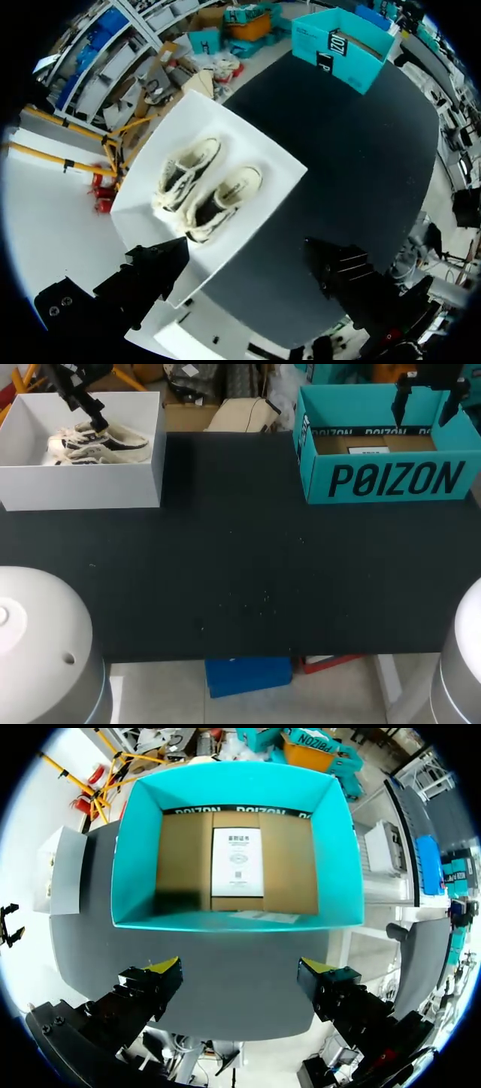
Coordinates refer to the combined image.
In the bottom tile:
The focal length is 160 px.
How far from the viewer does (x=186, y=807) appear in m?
0.312

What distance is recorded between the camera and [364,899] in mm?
1010

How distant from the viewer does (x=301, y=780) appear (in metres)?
0.223

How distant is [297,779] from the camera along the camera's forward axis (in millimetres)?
222

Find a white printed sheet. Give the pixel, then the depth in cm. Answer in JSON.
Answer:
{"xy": [236, 860], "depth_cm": 34.5}

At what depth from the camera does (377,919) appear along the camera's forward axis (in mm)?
1031

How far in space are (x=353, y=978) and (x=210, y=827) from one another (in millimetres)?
383

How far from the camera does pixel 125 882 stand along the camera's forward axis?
223 millimetres

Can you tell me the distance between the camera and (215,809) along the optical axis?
0.328 meters

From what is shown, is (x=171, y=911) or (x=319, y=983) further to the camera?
(x=171, y=911)

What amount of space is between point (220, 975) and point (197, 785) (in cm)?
42.5

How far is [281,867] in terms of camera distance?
0.344 m

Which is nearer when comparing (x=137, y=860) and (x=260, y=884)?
(x=137, y=860)

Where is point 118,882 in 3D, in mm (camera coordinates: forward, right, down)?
(201, -202, -38)

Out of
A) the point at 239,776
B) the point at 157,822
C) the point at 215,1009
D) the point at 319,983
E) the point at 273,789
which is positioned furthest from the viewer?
the point at 215,1009

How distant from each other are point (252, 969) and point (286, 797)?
0.400 metres

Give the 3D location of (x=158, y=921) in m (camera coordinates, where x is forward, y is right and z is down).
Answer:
(0.236, -0.138, 0.025)

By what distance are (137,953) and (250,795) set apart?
47.7 cm
